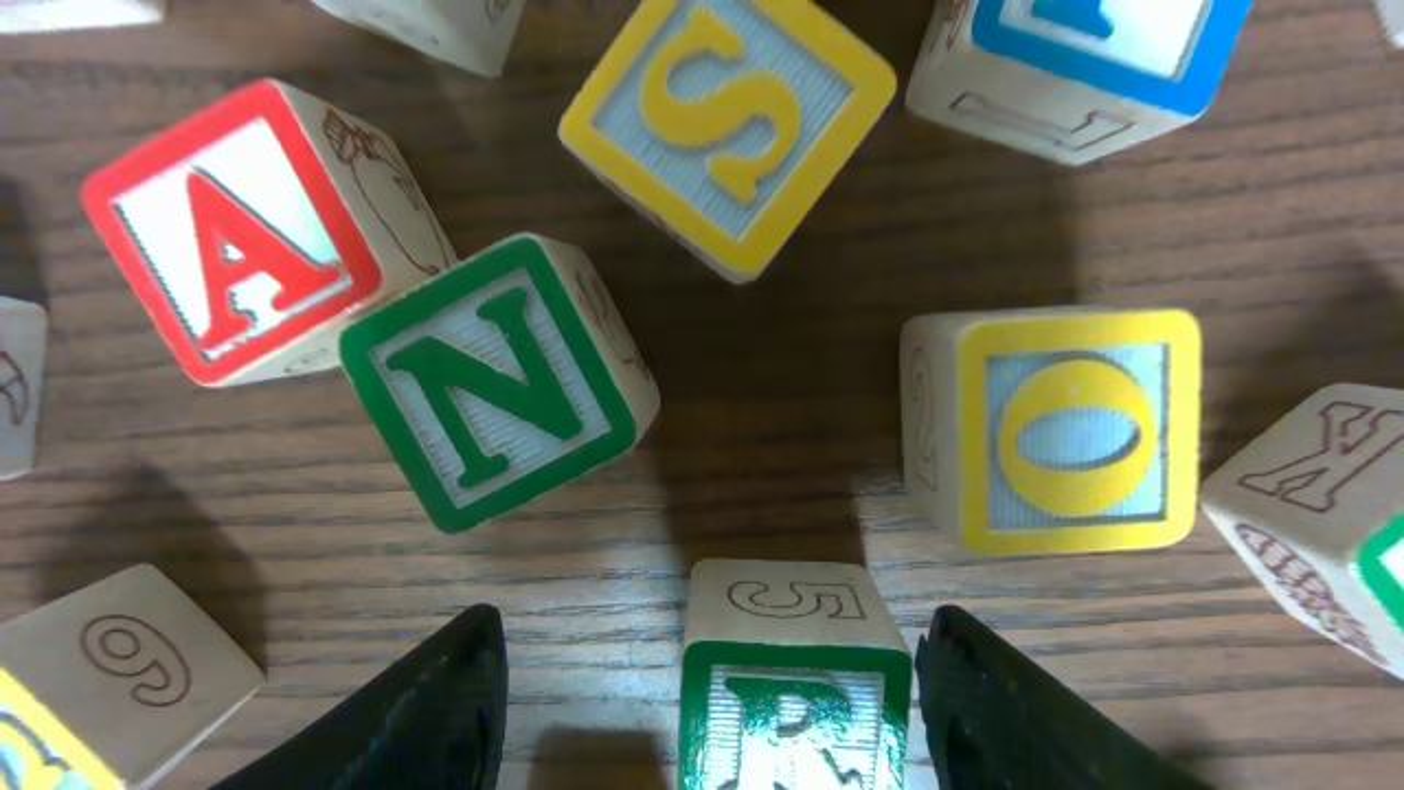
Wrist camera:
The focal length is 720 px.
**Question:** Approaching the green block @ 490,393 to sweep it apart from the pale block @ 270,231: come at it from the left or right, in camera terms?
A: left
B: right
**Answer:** A: left

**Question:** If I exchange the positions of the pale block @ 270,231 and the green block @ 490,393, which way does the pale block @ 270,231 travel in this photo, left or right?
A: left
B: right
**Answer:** B: right

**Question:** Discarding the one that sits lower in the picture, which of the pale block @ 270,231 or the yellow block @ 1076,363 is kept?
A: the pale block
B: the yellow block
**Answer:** A: the pale block

